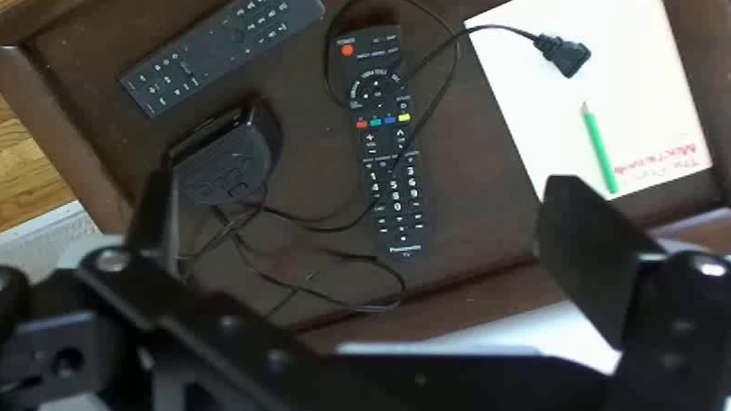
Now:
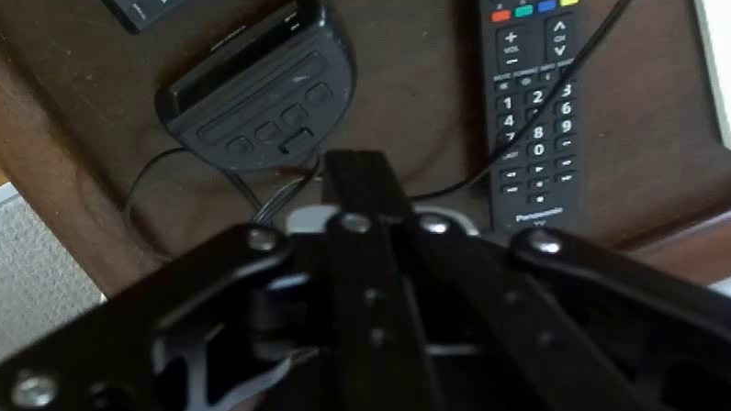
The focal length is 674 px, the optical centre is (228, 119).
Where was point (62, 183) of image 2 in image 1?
[107, 202]
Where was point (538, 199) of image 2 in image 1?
[402, 238]
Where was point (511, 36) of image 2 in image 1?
[370, 136]
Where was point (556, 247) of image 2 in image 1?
on the gripper
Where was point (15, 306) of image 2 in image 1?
hidden
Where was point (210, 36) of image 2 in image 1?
[195, 122]
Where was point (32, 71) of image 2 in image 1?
[93, 135]
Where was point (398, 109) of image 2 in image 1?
[315, 172]
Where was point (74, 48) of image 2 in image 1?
[117, 124]
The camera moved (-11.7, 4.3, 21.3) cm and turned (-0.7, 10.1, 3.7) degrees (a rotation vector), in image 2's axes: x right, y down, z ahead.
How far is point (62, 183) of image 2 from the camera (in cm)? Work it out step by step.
Match in image 1: (107, 202)
Lens distortion: small
Without the rotation = (107, 202) rotated by (0.7, -10.1, -3.7) degrees = (-15, 209)
Shift in x = -15 − 62 = -77 px
Pixels from centre = -15 − 228 = -243 px
Depth = (focal length × move right − pixels from centre × move ahead) ÷ shift = (674 × (-11.7) − (-243) × 21.3) ÷ (-77) = (-7885.8 − (-5175.9)) ÷ (-77) = -2709.9 ÷ (-77) = 35.2 cm
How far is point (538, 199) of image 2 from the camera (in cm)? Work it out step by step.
Match in image 1: (402, 238)
Lens distortion: small
Without the rotation = (402, 238) rotated by (0.7, -10.1, -3.7) degrees = (286, 219)
Shift in x = 286 − 538 = -252 px
Pixels from centre = 286 − 228 = 58 px
Depth = (focal length × move right − pixels from centre × move ahead) ÷ shift = (674 × (-11.7) − 58 × 21.3) ÷ (-252) = (-7885.8 − 1235.4) ÷ (-252) = -9121.2 ÷ (-252) = 36.2 cm
